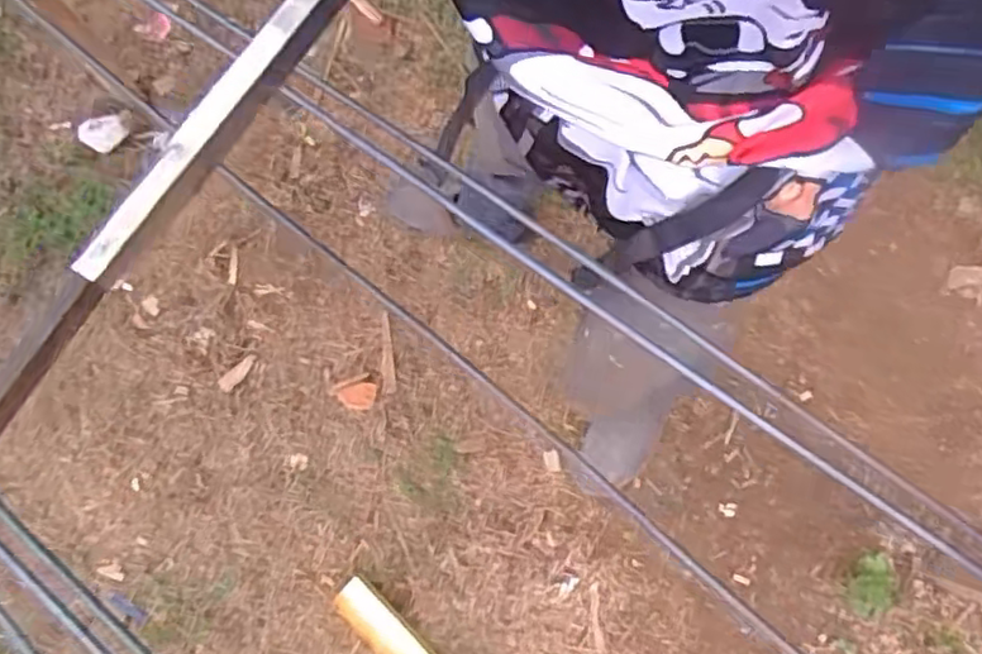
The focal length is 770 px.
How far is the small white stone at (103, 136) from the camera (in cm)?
147.2
